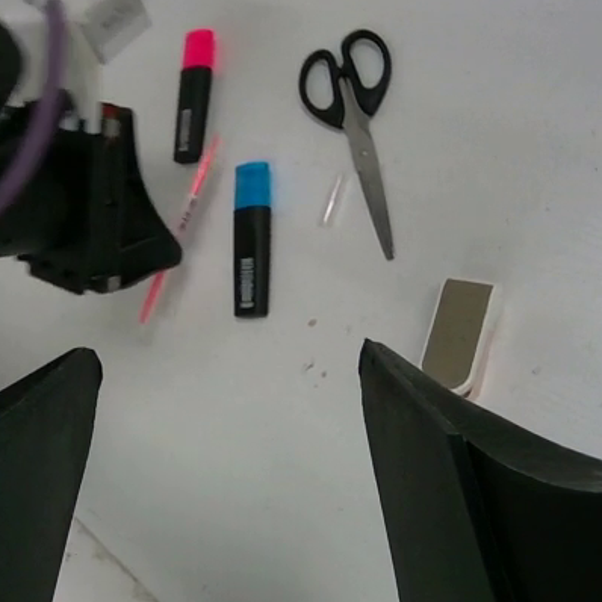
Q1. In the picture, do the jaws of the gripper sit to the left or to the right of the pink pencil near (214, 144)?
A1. right

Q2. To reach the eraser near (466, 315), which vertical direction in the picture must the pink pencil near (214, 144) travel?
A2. down

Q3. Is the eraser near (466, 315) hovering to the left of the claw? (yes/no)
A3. No

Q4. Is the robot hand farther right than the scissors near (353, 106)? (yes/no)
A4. No

